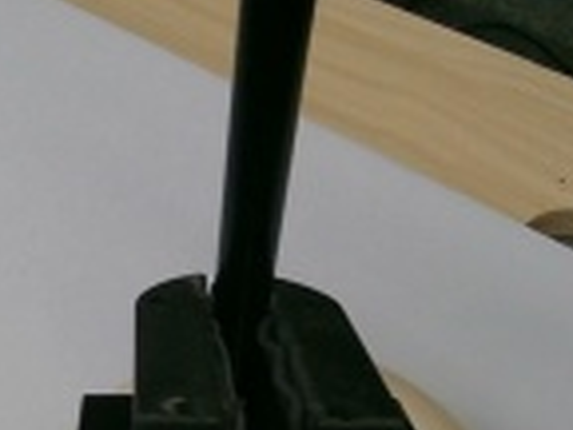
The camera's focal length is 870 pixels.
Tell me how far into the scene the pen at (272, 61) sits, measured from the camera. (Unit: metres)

The z-distance from the camera to the pen at (272, 61) is 0.080m.

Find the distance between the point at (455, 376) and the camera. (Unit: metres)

The estimated depth of the point at (455, 376) from the camera is 0.291m.

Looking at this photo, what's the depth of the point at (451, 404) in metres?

From the lens, the point at (451, 404) is about 0.285m away.

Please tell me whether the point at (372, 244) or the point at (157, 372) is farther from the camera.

Of the two, the point at (372, 244) and the point at (157, 372), the farther is the point at (372, 244).

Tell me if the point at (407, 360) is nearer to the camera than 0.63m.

yep

